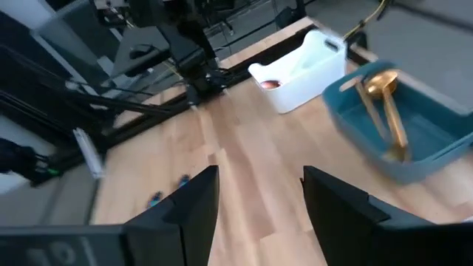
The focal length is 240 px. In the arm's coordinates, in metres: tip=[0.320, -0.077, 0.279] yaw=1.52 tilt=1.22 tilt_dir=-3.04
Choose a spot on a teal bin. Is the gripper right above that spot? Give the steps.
Teal bin: pixel (437, 140)
Where the gripper would land: below the image
Error right in the image ≈ 0.210 m
Error up in the image ≈ 0.197 m
Image right, in the arm's axes = (cos(yaw), sin(yaw)) = (cos(1.52), sin(1.52)) = (0.051, 0.999)
Image up, in the arm's axes = (-sin(yaw), cos(yaw)) = (-0.999, 0.051)
Move = error right · image right + error up · image up = 0.210 · (0.051, 0.999) + 0.197 · (-0.999, 0.051) = (-0.186, 0.220) m
New position = tip + move = (0.320, -0.077) + (-0.186, 0.220) = (0.134, 0.143) m
Distance to move = √((-0.186)² + 0.220²) = 0.288 m
Lined up (within 0.02 m)? 0.288 ≥ 0.02, so no
